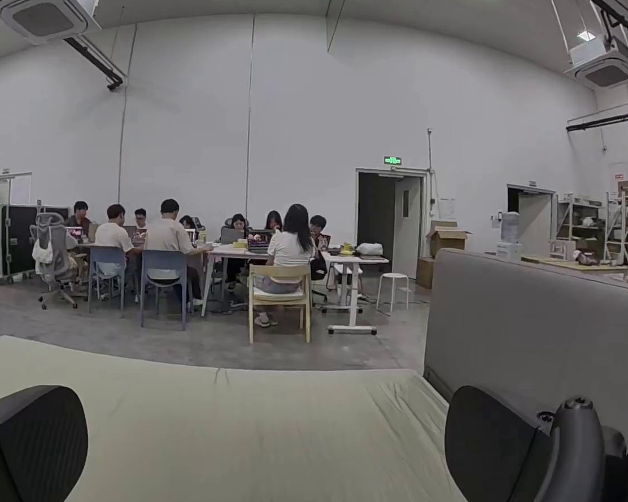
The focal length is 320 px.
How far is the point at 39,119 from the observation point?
4.791 meters

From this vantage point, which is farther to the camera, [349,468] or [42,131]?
[42,131]

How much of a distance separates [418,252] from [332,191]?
218.8 centimetres

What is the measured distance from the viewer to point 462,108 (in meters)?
6.088

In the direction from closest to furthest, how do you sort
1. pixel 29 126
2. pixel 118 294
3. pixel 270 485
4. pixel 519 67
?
pixel 270 485
pixel 118 294
pixel 29 126
pixel 519 67

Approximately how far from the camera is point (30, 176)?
490.4cm

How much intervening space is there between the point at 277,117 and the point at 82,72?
439.7 centimetres

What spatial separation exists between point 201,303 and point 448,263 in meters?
2.978

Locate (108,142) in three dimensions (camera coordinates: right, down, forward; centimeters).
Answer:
(-394.2, -213.4, 514.9)

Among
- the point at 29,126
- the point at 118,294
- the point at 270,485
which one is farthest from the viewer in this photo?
the point at 29,126

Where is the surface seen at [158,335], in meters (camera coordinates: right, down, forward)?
(-1.393, 0.786, 2.630)

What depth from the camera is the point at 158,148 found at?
5.326 metres

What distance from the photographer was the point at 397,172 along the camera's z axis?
6.034 meters

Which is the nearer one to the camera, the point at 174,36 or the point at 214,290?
the point at 214,290

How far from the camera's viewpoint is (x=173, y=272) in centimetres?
284.9

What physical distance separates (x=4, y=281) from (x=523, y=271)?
6.294 meters

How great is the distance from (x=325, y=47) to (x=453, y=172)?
360.3 cm

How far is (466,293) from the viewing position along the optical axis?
973mm

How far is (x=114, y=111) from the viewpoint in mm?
5099

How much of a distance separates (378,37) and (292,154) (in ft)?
10.519

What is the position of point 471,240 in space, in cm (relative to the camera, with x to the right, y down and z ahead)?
(337.9, -20.9, 641.5)

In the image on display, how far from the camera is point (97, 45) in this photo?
4.834 m

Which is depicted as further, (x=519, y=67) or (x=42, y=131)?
(x=519, y=67)
